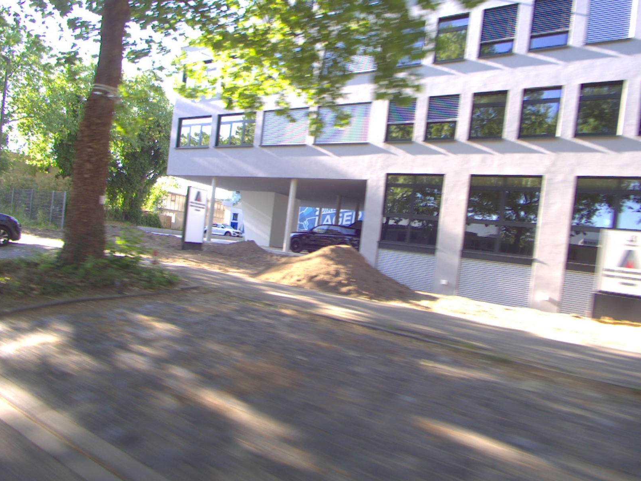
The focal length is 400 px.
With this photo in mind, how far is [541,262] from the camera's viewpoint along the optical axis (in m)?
15.1

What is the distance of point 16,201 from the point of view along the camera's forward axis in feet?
82.6

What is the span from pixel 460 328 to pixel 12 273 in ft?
25.0

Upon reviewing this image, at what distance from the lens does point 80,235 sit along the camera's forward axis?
6803 mm

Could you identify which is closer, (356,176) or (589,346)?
(589,346)

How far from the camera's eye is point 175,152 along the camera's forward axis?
82.3 ft

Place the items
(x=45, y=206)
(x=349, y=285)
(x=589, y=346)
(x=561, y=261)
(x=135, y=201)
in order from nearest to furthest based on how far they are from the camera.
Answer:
(x=589, y=346)
(x=349, y=285)
(x=561, y=261)
(x=45, y=206)
(x=135, y=201)

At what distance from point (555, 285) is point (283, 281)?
10.6 metres

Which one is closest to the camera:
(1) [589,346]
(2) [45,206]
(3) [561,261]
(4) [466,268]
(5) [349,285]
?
(1) [589,346]

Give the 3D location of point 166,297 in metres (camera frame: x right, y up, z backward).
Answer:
(-2.82, -1.01, -7.06)

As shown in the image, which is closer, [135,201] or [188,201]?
[188,201]

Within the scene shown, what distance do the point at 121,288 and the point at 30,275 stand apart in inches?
53.2

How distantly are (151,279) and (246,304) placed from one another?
192cm

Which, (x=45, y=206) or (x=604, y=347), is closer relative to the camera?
(x=604, y=347)

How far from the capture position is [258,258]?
18.0 m

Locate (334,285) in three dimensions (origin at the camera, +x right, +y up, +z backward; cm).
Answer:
(35, -109, -996)

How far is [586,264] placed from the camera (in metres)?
14.5

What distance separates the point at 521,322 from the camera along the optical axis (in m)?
8.76

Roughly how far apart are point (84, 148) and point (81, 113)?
1.86 feet

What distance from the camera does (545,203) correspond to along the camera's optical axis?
50.0ft

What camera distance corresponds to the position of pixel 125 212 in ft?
181

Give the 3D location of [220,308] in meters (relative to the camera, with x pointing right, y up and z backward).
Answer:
(-1.75, -1.14, -6.82)

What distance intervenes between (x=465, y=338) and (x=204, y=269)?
25.3 feet
